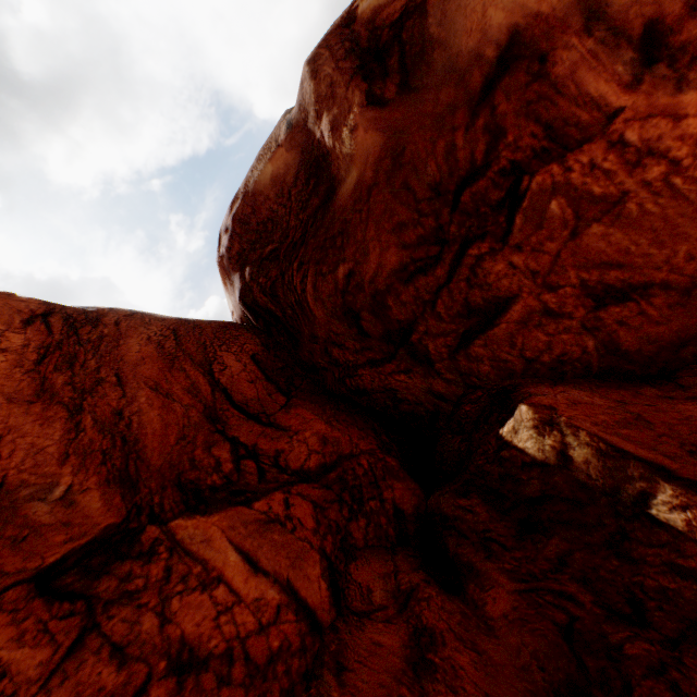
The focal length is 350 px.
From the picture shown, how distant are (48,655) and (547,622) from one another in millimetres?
6083

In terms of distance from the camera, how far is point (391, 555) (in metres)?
6.62

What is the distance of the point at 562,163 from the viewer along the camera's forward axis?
5902mm

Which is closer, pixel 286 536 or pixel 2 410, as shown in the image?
pixel 286 536

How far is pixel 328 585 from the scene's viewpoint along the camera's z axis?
5.97 metres

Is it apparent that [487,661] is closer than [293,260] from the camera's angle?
Yes

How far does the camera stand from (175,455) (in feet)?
23.7

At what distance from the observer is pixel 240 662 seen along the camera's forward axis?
15.0 ft

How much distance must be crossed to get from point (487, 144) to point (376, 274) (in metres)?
3.55

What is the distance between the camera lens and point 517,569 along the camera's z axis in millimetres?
5316

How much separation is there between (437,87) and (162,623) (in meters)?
10.6

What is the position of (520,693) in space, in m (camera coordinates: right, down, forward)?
(1.98, 3.97, 4.02)

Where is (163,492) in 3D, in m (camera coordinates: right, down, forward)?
(-3.37, 2.63, 6.36)

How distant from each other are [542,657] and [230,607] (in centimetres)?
410

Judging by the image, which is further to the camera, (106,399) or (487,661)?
(106,399)

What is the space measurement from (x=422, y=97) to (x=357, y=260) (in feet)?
12.3

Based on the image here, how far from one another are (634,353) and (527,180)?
4.07m

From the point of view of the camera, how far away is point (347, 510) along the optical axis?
25.3ft

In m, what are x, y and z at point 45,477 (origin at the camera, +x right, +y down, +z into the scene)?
(-5.35, 2.28, 6.15)

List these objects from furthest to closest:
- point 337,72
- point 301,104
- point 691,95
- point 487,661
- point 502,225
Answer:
point 301,104 > point 337,72 > point 502,225 > point 691,95 > point 487,661

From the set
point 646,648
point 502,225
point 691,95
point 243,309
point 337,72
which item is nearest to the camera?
point 646,648

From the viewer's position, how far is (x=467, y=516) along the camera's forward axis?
671 cm

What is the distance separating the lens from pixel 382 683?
13.9 feet
